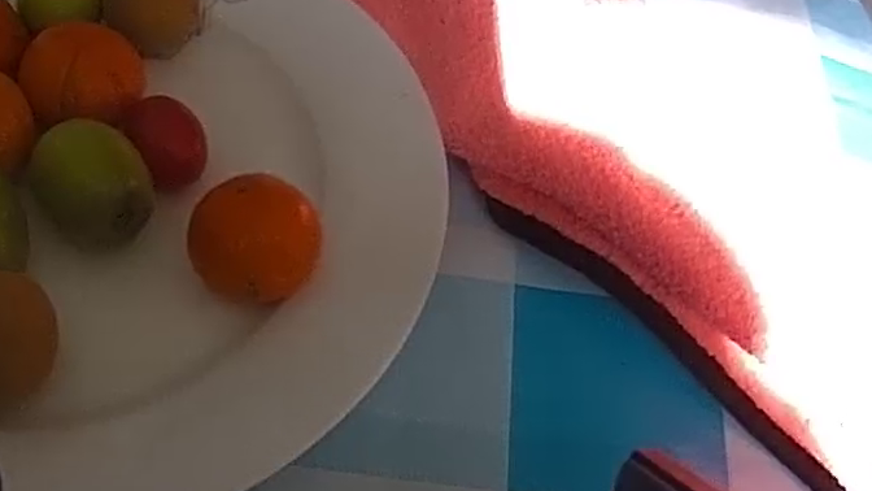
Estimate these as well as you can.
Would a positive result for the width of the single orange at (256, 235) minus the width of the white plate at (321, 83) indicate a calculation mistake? Yes.
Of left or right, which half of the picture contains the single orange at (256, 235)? Left.
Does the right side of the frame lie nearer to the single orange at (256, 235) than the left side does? No.
